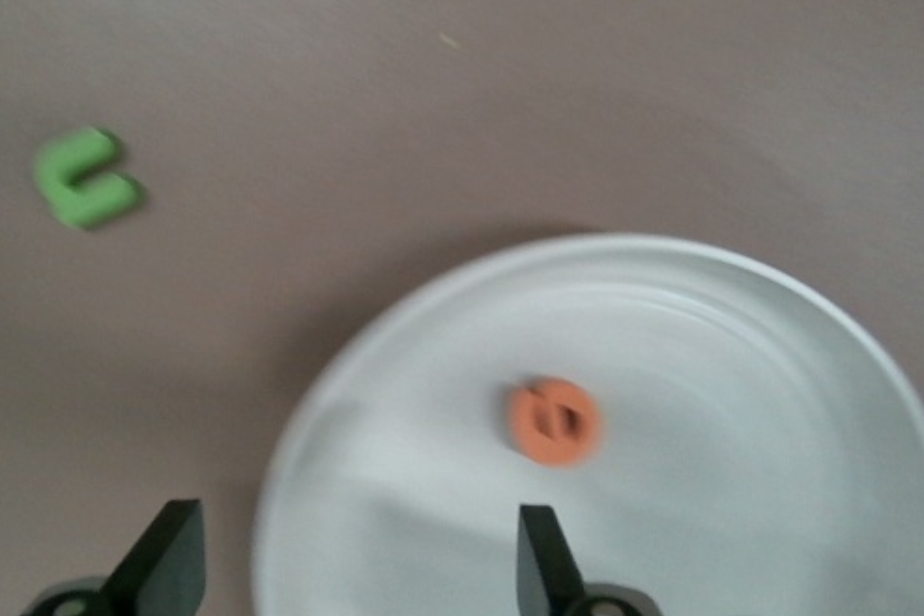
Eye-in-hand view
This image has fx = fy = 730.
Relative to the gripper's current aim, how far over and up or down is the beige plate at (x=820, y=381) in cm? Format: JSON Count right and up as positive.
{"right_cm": 12.9, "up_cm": 2.3}
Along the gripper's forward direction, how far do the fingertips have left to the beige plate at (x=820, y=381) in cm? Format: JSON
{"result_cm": 4.6}
